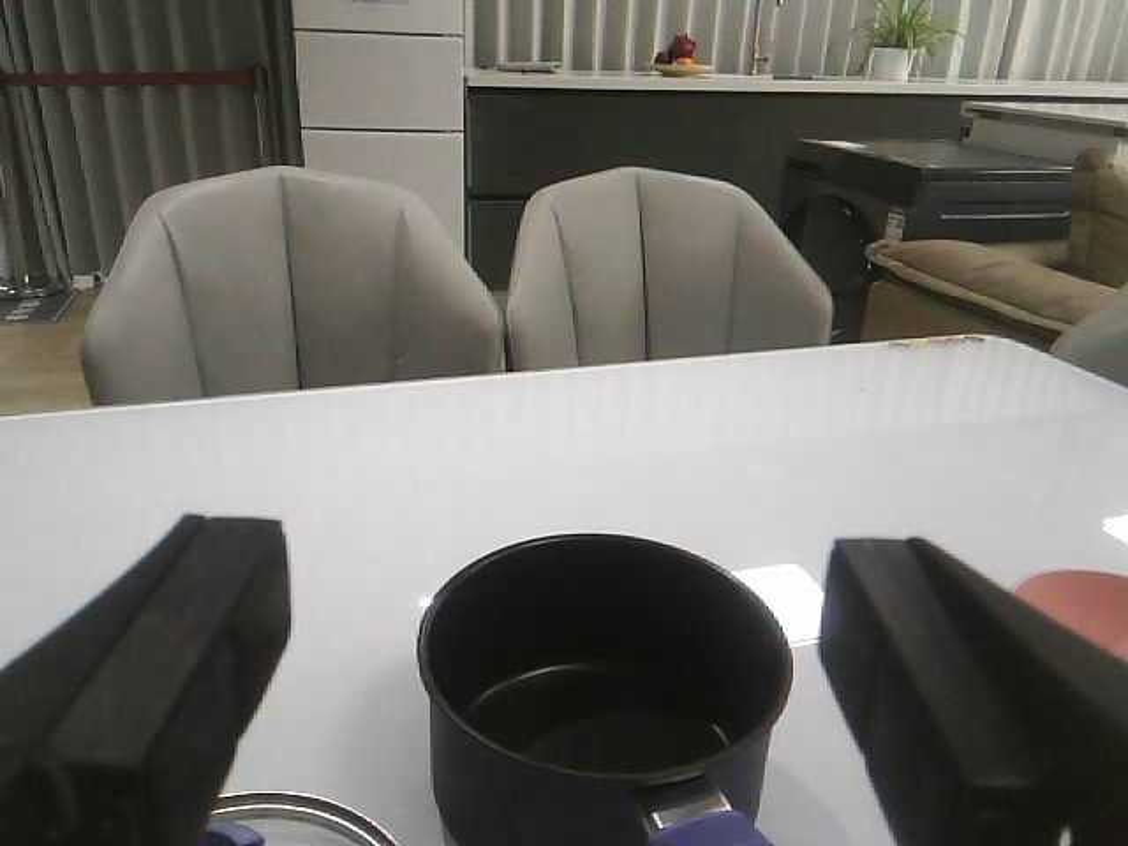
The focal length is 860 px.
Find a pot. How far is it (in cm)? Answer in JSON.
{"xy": [605, 686], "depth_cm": 48.5}
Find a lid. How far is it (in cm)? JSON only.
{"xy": [302, 818], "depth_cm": 40.1}
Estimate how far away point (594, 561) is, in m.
0.47
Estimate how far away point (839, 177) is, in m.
2.25
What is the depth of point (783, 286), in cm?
124.3
